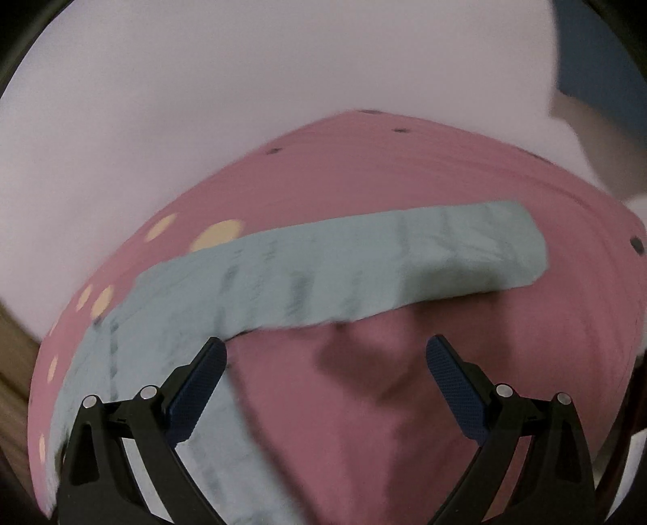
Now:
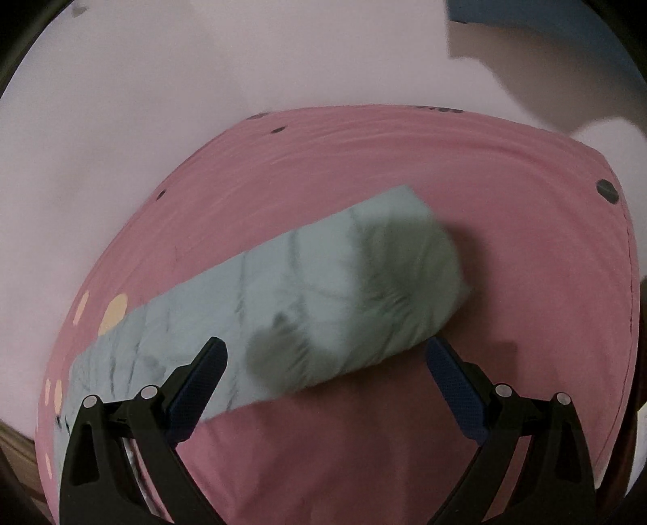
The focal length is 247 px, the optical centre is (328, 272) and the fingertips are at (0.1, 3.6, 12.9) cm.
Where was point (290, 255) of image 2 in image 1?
[443, 222]
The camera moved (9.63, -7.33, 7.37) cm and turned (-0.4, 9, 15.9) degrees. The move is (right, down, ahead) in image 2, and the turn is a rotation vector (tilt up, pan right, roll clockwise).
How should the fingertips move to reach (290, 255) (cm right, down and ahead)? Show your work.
Same point in image 1: (443, 222)
Lens distortion: too large to triangulate
Depth by eye ~ 19.0 cm
Right of the camera = (x - centre x) * depth / focal length = (290 - 328) * 19.0 / 247 = -2.9 cm
Down from the camera = (y - centre y) * depth / focal length = (255 - 272) * 19.0 / 247 = -1.3 cm
From the fingertips = (right, down, depth) - fingertips = (-2.9, -1.3, 19.0) - (0.1, 3.6, 12.9) = (-3.0, -4.9, 6.1) cm
Would the fingertips close on that exact spot? no
